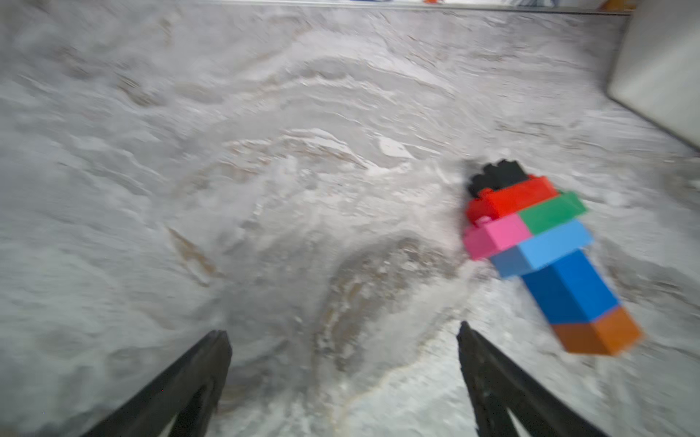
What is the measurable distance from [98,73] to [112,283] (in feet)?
0.623

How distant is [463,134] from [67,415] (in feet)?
1.130

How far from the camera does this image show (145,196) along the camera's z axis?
18.2 cm

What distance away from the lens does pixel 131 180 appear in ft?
0.608

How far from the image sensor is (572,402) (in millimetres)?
165

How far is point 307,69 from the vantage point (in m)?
0.264

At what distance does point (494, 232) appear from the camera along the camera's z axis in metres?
0.172

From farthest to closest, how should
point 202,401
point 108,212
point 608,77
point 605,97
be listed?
point 608,77
point 605,97
point 108,212
point 202,401

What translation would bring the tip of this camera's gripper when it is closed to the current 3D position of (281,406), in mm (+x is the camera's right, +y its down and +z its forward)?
(-37, 58, 47)

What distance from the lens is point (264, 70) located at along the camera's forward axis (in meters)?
0.254

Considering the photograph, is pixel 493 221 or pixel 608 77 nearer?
pixel 493 221

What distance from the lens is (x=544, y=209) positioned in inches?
7.18

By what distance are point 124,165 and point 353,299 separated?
199 mm

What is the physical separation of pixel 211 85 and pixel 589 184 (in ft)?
1.283

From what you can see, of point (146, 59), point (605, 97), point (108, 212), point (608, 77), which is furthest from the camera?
point (608, 77)

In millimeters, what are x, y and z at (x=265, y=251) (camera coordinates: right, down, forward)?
(-58, 30, 178)

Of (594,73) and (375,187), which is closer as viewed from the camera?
(375,187)

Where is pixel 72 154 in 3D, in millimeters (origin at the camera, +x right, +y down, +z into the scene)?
(-209, -38, 187)

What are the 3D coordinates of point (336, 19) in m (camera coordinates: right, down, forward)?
(-0.010, -0.223, 0.309)

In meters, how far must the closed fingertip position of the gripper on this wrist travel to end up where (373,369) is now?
0.079

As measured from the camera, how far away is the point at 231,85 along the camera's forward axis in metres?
0.239

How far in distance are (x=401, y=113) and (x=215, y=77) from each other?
0.189m

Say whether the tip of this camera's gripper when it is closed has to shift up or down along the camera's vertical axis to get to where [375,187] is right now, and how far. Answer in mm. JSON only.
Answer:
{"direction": "up", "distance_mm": 67}

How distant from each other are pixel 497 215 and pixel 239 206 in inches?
7.63

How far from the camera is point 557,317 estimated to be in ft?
0.579

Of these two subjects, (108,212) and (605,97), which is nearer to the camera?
(108,212)

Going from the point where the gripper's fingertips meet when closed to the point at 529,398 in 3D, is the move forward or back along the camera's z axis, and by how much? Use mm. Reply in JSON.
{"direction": "back", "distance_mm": 31}
